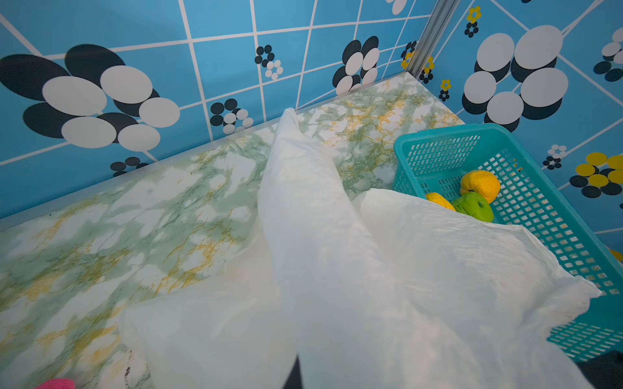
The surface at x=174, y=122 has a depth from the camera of 38.2 centimetres.
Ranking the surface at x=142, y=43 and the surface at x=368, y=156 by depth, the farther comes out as the surface at x=368, y=156.
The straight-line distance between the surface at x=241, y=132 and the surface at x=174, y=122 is 12.2 centimetres.
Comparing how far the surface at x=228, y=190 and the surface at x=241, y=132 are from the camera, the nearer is the surface at x=228, y=190.
